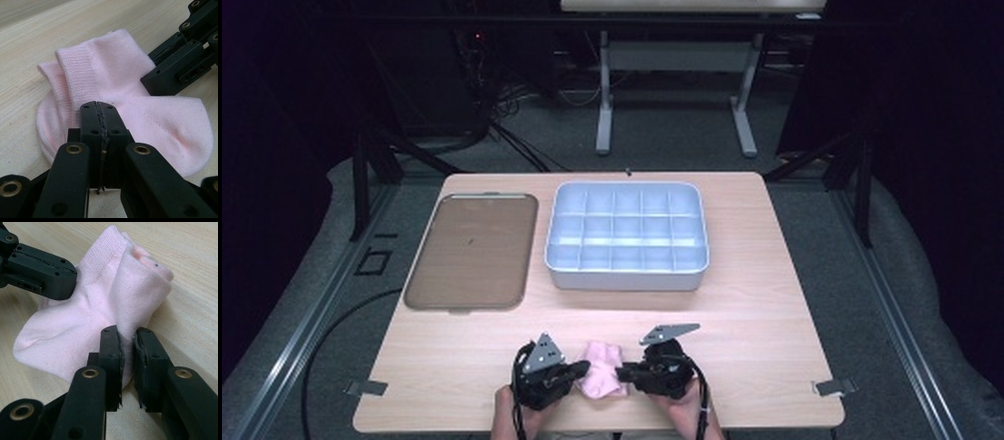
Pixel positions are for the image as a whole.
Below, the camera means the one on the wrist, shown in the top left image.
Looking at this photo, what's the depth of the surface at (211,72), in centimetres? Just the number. 20
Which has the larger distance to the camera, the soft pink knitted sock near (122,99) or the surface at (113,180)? soft pink knitted sock near (122,99)
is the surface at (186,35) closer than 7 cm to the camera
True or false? false
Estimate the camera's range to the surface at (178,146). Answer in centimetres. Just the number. 10
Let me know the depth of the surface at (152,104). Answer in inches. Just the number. 4
